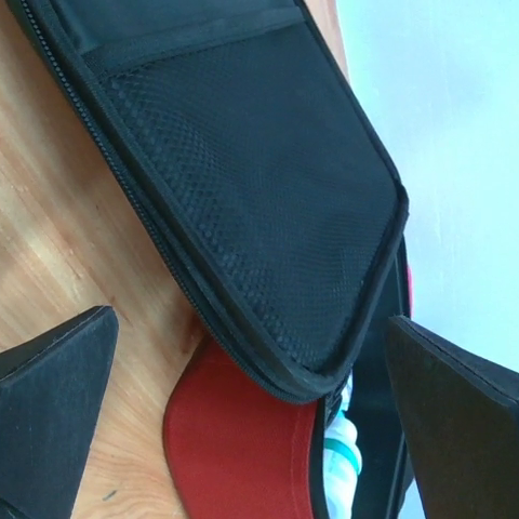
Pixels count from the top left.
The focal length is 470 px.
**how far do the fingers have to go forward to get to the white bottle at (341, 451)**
4.0 centimetres

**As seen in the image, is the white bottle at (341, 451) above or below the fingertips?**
below

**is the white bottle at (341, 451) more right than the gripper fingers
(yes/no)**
yes

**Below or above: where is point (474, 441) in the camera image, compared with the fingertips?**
below

